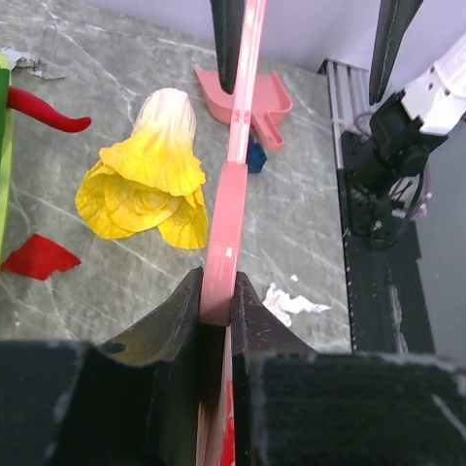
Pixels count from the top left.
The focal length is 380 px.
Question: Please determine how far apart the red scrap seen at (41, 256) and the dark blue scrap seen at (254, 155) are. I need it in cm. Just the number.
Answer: 30.1

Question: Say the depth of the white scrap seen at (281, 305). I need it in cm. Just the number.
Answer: 42.6

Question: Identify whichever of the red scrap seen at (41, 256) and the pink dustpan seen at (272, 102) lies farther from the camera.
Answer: pink dustpan

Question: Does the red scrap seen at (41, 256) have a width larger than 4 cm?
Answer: Yep.

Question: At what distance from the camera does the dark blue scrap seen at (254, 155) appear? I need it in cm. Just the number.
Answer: 53.5

